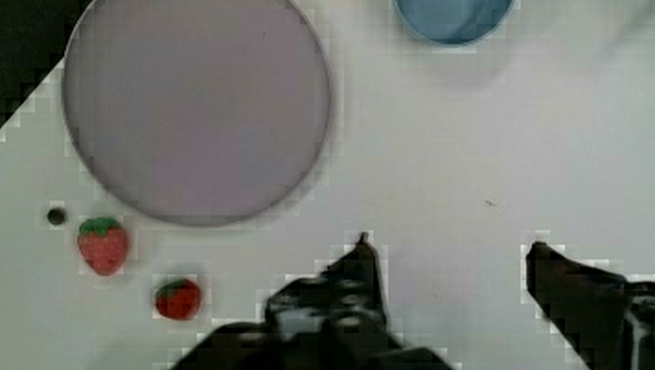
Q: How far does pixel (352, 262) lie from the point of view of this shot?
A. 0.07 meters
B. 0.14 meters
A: B
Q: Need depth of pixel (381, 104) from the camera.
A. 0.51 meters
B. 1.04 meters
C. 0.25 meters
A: A
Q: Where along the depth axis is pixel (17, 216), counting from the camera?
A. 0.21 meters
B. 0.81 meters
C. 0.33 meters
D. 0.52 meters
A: D
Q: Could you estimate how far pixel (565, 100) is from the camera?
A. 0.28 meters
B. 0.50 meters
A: B
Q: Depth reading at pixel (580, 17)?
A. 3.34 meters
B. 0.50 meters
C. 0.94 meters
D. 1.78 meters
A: B
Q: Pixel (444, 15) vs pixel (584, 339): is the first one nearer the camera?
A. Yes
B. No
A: B
